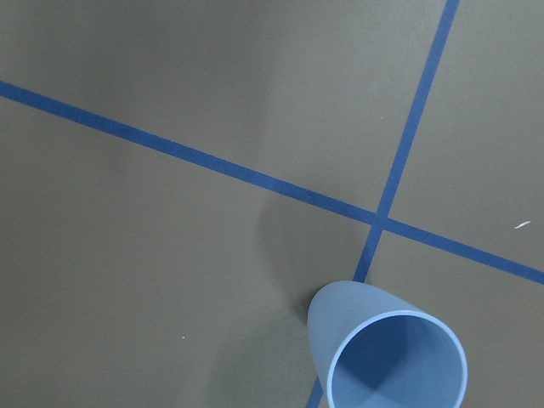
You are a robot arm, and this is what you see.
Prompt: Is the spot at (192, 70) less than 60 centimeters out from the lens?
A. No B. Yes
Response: B

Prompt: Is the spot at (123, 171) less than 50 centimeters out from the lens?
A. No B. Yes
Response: B

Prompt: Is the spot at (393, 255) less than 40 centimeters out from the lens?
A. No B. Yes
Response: B

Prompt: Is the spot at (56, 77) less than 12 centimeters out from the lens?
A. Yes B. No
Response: B

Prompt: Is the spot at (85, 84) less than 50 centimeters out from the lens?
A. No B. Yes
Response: B

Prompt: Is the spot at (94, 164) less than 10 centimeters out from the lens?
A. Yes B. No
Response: B

